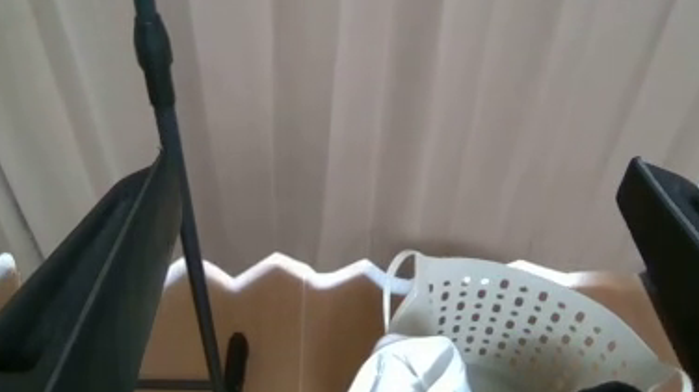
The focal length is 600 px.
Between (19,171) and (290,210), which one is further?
(290,210)

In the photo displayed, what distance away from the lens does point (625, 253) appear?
1.43 meters

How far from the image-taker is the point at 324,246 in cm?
135.4

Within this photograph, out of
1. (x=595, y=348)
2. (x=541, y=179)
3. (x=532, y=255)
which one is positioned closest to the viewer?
(x=595, y=348)

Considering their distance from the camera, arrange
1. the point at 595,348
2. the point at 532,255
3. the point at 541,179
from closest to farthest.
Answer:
the point at 595,348, the point at 541,179, the point at 532,255

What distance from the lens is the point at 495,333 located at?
3.859ft

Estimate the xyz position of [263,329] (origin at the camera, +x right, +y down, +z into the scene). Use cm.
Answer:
(-18.9, 29.4, 132.2)

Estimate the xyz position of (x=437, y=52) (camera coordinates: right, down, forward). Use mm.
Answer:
(150, -241, 1024)

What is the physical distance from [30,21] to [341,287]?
83.0 centimetres

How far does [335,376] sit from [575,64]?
76.7 centimetres

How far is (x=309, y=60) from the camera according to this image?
3.454 feet

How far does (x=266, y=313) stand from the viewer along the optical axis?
1357 millimetres

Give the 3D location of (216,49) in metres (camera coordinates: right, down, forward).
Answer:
(-0.219, -0.242, 1.006)

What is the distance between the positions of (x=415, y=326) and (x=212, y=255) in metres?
0.54

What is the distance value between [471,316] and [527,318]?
104 millimetres

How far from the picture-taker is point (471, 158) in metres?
1.20

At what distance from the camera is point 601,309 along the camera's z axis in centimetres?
101.3

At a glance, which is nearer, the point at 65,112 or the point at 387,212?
the point at 65,112

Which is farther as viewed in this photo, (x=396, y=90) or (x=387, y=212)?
(x=387, y=212)

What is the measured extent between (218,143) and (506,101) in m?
0.54

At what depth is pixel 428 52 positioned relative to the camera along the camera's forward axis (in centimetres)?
103.0

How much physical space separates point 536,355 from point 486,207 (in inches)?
12.89

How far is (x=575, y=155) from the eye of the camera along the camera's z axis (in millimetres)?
1209
